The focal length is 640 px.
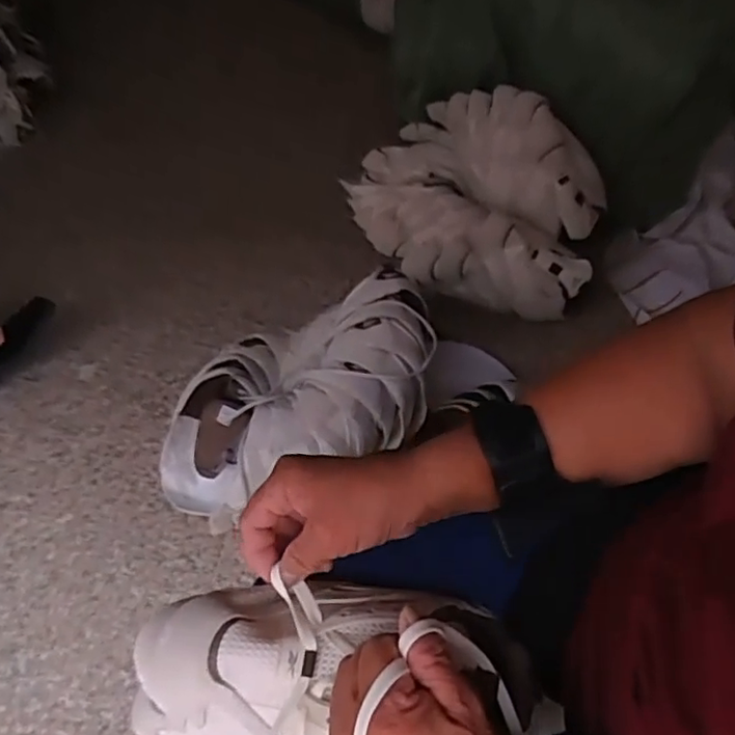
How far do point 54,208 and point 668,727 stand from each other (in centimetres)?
157.8

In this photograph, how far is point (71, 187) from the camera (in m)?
1.537

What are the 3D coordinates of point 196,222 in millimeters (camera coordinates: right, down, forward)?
(-353, -295, 1458)

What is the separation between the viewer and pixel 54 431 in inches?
43.19

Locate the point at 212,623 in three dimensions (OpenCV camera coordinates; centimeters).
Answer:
(-9.1, 15.5, 37.7)

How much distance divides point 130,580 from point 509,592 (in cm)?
67.2

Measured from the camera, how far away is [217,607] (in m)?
0.387

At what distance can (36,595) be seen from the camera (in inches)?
35.90

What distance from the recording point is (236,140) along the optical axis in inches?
53.38

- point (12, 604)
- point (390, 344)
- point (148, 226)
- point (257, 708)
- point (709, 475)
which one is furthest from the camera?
point (148, 226)

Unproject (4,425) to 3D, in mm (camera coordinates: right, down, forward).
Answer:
(-591, 105, 1120)

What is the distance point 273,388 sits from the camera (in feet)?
3.027

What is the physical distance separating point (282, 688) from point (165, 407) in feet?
2.564

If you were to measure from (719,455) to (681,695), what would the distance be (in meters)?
0.122

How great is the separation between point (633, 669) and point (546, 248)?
0.765 metres

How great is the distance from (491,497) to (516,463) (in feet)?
0.086

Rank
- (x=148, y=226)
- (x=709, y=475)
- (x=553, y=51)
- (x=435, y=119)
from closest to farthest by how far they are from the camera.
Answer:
(x=709, y=475)
(x=553, y=51)
(x=435, y=119)
(x=148, y=226)

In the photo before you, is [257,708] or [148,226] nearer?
[257,708]

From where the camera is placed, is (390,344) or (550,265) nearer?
(390,344)

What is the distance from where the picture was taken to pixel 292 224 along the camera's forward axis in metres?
1.398

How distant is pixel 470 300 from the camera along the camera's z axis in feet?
3.498

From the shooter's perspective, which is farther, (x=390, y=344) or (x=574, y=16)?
(x=574, y=16)

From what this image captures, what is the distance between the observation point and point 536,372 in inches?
41.38
